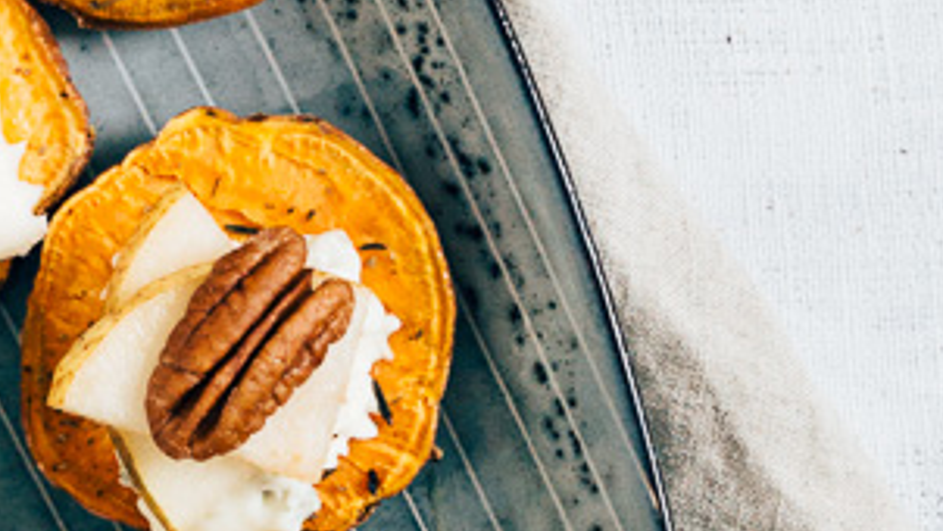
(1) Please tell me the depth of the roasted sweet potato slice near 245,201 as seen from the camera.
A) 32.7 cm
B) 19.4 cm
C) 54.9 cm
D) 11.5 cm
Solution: A)
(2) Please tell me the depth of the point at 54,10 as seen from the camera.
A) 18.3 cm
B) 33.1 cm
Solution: B)
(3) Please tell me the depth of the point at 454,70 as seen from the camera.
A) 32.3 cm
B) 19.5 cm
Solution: A)
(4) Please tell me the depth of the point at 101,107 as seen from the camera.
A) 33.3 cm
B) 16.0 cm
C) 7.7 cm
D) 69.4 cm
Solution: A)
